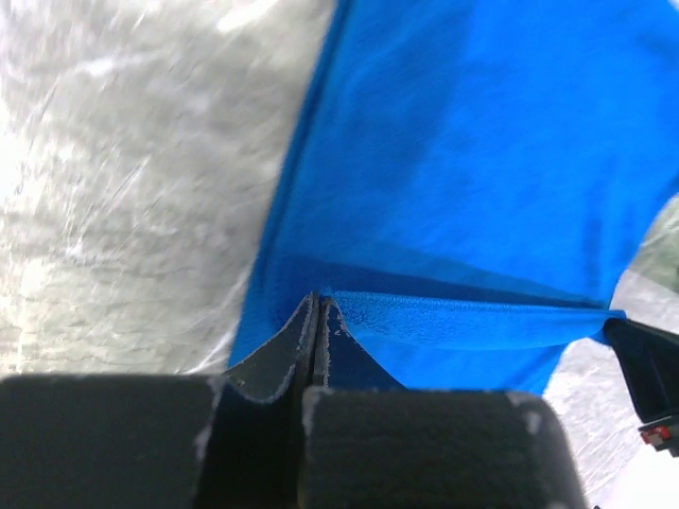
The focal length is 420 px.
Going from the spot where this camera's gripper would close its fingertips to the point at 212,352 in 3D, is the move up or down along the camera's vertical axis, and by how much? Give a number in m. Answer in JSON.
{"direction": "down", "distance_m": 0.027}

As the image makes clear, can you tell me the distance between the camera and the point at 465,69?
190 millimetres

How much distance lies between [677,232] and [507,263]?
224 mm

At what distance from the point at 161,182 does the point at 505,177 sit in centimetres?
17.9

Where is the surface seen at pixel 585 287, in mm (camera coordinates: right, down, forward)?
(192, 24, 321)

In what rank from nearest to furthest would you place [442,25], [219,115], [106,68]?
1. [106,68]
2. [219,115]
3. [442,25]

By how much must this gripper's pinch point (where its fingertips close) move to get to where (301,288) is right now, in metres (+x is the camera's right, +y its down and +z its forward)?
(-0.012, -0.002, 0.053)

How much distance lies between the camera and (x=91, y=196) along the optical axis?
5.63 inches

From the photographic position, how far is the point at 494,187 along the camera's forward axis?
232mm

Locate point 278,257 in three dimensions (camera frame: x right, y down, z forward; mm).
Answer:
(-27, 0, 188)

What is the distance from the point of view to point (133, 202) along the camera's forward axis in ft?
0.49

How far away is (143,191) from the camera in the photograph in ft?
0.49

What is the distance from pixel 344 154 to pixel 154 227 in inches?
3.30

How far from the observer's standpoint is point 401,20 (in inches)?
6.55

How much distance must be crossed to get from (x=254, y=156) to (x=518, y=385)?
0.29 meters

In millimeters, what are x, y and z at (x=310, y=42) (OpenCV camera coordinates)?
(-10, -80, 154)

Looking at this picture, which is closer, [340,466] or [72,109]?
[340,466]

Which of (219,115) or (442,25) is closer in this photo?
(219,115)

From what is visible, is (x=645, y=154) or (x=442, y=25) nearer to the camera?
(x=442, y=25)

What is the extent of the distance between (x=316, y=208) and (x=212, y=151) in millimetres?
52

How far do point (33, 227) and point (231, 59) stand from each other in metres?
0.09

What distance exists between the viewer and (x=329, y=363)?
87 mm

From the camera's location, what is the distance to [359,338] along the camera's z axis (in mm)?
235

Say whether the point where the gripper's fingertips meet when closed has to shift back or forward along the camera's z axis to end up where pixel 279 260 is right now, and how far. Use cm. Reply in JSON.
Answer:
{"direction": "forward", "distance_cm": 4.0}

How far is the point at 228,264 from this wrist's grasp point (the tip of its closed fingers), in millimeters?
53

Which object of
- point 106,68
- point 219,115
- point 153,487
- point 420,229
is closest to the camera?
point 153,487

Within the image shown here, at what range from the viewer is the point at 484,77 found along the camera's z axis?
197mm
